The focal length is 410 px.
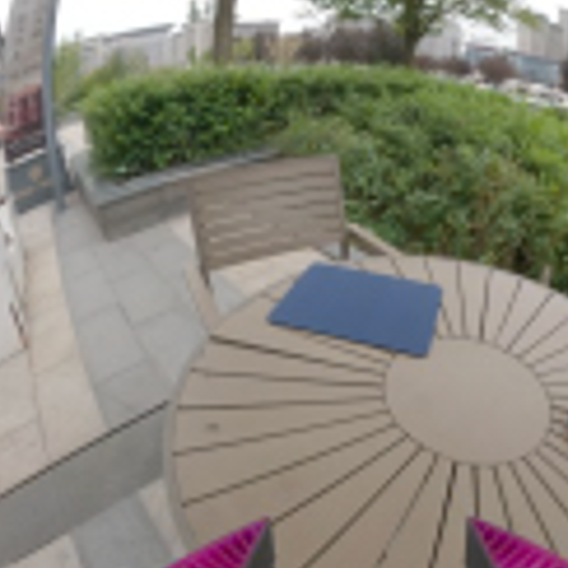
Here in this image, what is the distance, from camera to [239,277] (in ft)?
7.384

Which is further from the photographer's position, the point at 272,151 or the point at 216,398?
the point at 272,151

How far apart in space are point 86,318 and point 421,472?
207.5cm

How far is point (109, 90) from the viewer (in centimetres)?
275.1

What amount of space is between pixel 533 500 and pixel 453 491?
0.312 feet

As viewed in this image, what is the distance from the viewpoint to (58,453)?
4.222ft

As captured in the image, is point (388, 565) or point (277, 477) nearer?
point (388, 565)

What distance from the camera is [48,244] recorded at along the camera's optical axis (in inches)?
122.24

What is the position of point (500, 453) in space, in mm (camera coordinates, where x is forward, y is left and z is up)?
(394, -248, -192)

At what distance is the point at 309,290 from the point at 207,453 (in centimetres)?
36.0

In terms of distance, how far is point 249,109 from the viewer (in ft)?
10.924

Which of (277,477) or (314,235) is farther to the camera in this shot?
(314,235)

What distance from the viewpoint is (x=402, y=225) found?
2.426 metres

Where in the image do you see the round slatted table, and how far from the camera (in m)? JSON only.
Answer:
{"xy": [412, 435], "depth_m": 0.434}

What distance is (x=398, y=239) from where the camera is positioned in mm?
2426

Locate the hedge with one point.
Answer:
(551, 188)

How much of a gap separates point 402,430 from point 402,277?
377mm

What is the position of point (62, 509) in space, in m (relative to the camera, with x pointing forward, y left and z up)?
(1.093, 0.823, -0.697)

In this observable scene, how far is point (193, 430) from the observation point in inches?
18.02
